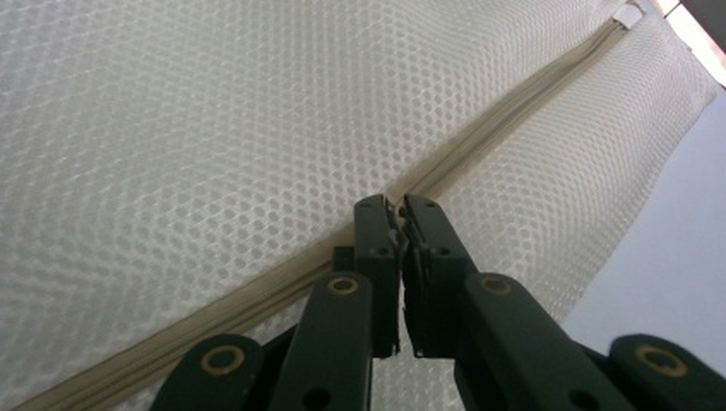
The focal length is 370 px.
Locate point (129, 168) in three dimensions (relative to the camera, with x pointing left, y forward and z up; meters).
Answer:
(0.066, 0.106, 0.011)

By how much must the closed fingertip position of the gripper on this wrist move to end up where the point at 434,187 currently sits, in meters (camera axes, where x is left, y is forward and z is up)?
(-0.014, 0.006, 0.014)

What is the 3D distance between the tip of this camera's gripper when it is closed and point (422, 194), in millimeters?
15

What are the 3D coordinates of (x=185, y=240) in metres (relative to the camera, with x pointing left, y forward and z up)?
(0.041, 0.087, -0.008)

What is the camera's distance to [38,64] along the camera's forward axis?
10.5cm

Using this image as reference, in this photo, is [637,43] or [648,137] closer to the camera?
[648,137]

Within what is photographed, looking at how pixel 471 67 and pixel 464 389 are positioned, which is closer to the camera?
pixel 464 389

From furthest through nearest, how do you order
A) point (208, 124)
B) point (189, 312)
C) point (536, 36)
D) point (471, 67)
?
point (536, 36)
point (471, 67)
point (208, 124)
point (189, 312)

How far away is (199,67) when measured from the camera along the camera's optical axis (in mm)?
122

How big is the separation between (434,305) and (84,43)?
12.5 cm

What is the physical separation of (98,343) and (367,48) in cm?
12.5

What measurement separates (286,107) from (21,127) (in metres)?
0.071

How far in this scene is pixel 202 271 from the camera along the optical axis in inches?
3.38

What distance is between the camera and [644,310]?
16.5cm

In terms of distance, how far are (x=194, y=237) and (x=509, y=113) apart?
0.442 feet

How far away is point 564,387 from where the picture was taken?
0.047 m

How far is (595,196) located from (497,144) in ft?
0.162

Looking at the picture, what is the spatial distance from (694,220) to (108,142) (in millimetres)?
271

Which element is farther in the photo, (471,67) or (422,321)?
(471,67)

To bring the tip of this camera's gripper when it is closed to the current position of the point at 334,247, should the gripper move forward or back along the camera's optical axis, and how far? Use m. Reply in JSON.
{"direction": "back", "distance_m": 0.024}

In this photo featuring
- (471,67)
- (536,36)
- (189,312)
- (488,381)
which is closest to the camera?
(488,381)

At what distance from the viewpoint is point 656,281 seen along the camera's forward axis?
6.84 inches

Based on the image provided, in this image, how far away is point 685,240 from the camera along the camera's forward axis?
192 mm

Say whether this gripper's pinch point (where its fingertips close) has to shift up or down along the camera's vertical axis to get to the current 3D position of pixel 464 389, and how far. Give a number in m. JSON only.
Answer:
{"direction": "down", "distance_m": 0.027}

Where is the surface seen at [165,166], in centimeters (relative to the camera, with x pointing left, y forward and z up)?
(5.8, 10.9, 1.2)

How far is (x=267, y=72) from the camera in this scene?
0.429 ft

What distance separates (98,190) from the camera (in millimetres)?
99
